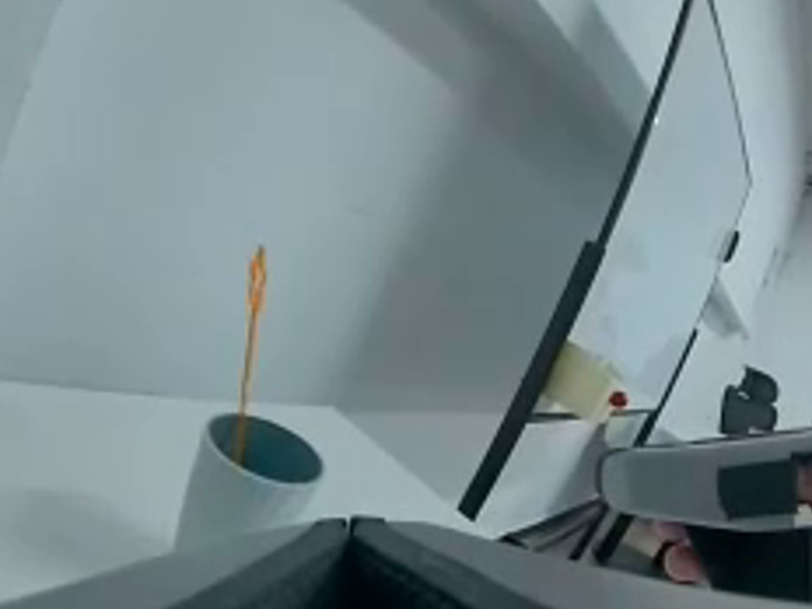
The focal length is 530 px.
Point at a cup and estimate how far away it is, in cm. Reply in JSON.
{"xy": [246, 498], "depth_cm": 28.0}
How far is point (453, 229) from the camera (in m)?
1.071
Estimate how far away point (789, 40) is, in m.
2.082
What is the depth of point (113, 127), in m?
0.609
